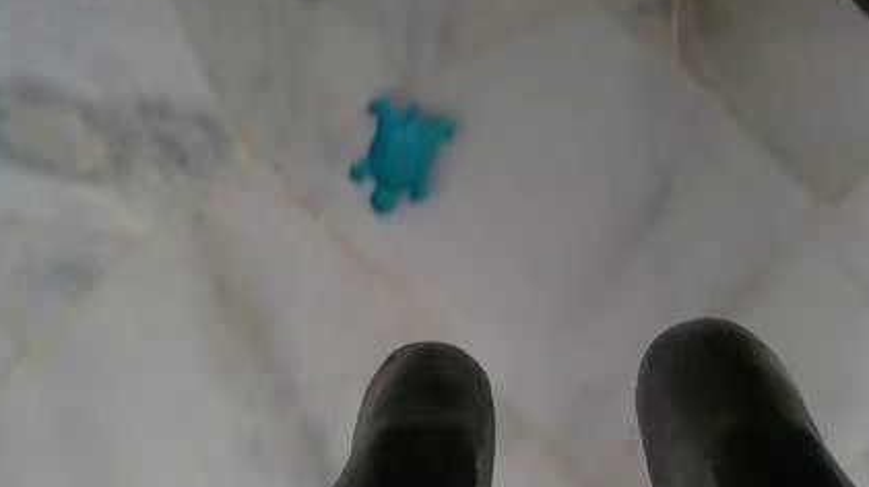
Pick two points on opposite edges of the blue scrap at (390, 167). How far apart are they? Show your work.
True size ~ 9.2 cm
Endpoints: (373, 209), (418, 104)
Size in pixels = sqrt((418 - 373)**2 + (209 - 104)**2) = 114 px
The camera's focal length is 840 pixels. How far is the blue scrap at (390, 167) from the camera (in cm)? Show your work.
Depth = focal length * true size / size in pixels = 840 * 9.2 / 114 = 67.8 cm
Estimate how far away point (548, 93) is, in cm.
69.1
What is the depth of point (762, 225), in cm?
67.4
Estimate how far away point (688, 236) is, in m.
0.677
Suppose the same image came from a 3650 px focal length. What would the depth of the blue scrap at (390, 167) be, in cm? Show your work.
Depth = focal length * true size / size in pixels = 3650 * 9.2 / 114 = 294.6 cm
